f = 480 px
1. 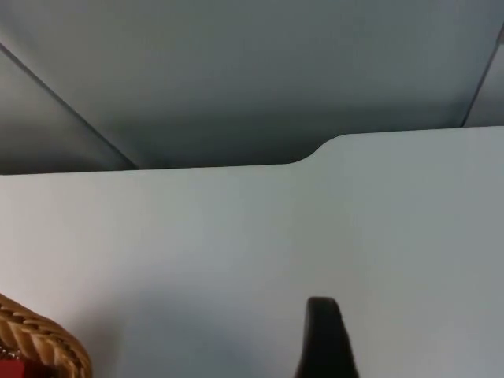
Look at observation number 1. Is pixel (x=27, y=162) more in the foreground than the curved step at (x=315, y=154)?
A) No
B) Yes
A)
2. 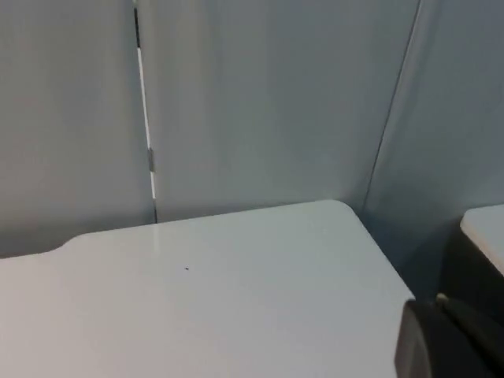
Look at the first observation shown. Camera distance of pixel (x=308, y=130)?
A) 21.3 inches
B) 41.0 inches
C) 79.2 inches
A)
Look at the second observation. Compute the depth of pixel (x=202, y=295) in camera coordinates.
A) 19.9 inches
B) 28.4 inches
B)
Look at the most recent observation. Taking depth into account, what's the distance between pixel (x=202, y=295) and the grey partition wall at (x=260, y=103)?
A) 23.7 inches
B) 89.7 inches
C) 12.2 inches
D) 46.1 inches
C)
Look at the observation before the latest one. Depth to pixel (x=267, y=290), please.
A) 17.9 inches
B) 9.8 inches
A)
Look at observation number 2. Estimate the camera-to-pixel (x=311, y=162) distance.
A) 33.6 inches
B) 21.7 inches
A)
